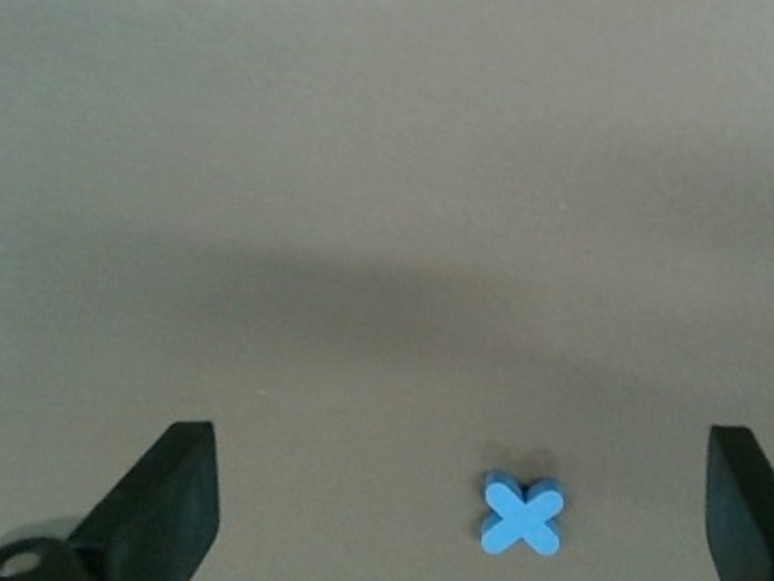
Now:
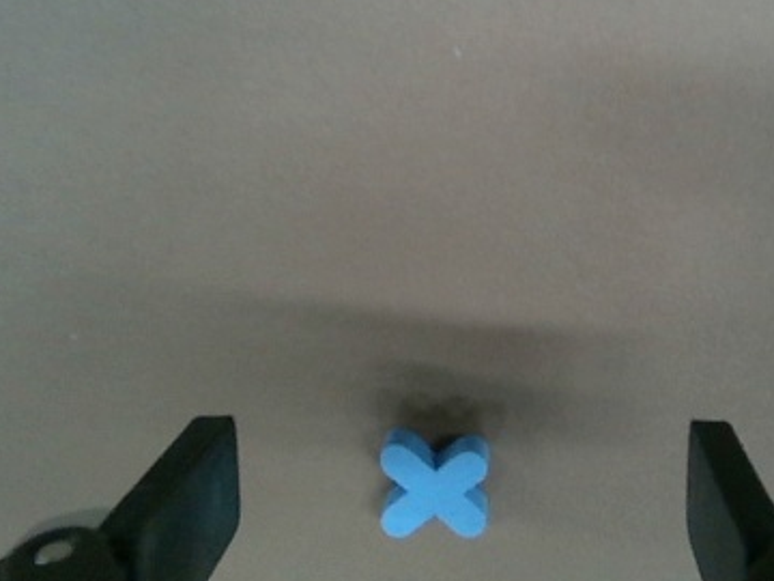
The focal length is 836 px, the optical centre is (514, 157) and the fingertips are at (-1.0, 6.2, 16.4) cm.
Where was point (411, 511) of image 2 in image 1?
[503, 534]
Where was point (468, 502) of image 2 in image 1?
[547, 528]
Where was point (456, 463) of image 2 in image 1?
[541, 499]
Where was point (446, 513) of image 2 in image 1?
[530, 536]
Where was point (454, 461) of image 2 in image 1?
[539, 497]
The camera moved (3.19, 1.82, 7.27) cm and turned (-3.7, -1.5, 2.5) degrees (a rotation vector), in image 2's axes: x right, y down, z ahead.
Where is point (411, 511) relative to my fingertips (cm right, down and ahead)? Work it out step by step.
Match in image 1: (503, 534)
Lens distortion: small
Corrected for the turn = (503, 534) rotated by (3.7, 1.5, -2.5) degrees = (540, 471)
Shift in x = 540 − 411 = 129 px
Pixels from centre = 540 − 514 = 26 px
Depth = (focal length × move right − pixels from centre × move ahead) ÷ shift = (836 × 3.19 − 26 × 7.27) ÷ 129 = (2666.84 − 189.02) ÷ 129 = 2477.82 ÷ 129 = 19.2 cm
Right of the camera = (x − centre x) × depth ÷ focal length = (411 − 514) × 19.2 ÷ 836 = -2.4 cm
Down from the camera = (y − centre y) × depth ÷ focal length = (511 − 157) × 19.2 ÷ 836 = 8.1 cm
Offset = (right, down, depth) − fingertips = (-2.4, 8.1, 19.2) − (-1.0, 6.2, 16.4) = (-1.4, 1.9, 2.8) cm
Is that point where the fingertips would close? no
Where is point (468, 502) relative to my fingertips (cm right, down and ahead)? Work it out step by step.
Match in image 1: (547, 528)
Lens distortion: small
Corrected for the turn = (547, 528) rotated by (3.7, 1.5, -2.5) degrees = (582, 463)
Shift in x = 582 − 468 = 114 px
Pixels from centre = 582 − 514 = 68 px
Depth = (focal length × move right − pixels from centre × move ahead) ÷ shift = (836 × 3.19 − 68 × 7.27) ÷ 114 = (2666.84 − 494.36) ÷ 114 = 2172.48 ÷ 114 = 19.1 cm
Right of the camera = (x − centre x) × depth ÷ focal length = (468 − 514) × 19.1 ÷ 836 = -1.1 cm
Down from the camera = (y − centre y) × depth ÷ focal length = (502 − 157) × 19.1 ÷ 836 = 7.9 cm
Offset = (right, down, depth) − fingertips = (-1.1, 7.9, 19.1) − (-1.0, 6.2, 16.4) = (-0.1, 1.7, 2.7) cm
Is that point where the fingertips would close? no
